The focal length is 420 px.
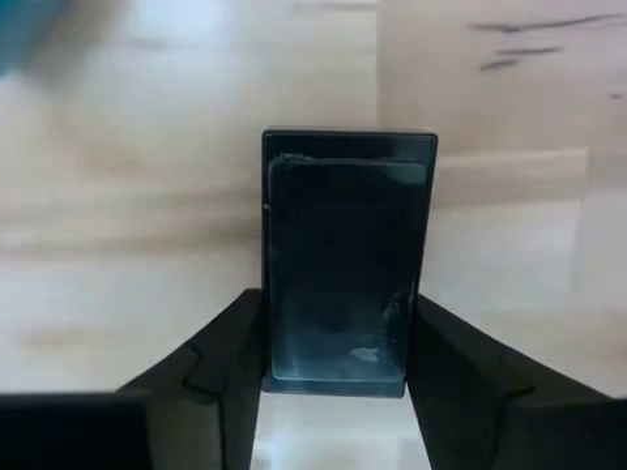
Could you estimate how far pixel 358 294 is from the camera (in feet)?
0.29

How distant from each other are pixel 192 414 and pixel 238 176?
0.07 meters

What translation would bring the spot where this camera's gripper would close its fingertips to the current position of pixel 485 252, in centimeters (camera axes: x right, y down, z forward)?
(4.1, -1.4, 0.7)

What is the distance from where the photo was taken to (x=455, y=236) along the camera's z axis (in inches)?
4.52

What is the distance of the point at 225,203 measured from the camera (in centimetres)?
11.0

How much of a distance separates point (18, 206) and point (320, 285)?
85 mm

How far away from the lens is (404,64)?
10.1 cm

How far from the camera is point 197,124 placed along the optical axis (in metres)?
0.10

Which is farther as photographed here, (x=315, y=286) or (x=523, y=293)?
(x=523, y=293)

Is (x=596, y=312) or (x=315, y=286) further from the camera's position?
(x=596, y=312)

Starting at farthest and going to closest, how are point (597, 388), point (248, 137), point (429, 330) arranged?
point (597, 388)
point (248, 137)
point (429, 330)

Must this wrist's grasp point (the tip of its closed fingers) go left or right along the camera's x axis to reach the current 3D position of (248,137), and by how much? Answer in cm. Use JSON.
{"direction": "left", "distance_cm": 2.1}

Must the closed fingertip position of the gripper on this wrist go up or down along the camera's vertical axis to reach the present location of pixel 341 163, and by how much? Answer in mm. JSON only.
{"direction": "up", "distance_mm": 33}

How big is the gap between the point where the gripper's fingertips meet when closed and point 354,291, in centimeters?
2.2

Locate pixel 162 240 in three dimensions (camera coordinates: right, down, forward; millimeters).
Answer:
(-41, 2, 113)

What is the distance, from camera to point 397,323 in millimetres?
90

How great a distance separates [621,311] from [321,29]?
0.369 feet

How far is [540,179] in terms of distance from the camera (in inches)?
4.35

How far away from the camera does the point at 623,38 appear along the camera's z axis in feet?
0.33

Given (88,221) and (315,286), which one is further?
(88,221)

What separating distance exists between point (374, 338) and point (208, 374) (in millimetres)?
40

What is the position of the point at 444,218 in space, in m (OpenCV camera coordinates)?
(0.034, -0.004, 0.113)

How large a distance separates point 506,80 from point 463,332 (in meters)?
0.06

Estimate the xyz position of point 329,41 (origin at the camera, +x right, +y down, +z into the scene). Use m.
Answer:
(0.004, -0.045, 0.099)

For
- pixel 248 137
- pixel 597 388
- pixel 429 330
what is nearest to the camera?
pixel 429 330

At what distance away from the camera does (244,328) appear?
0.267 ft

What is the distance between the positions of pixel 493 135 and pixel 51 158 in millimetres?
112
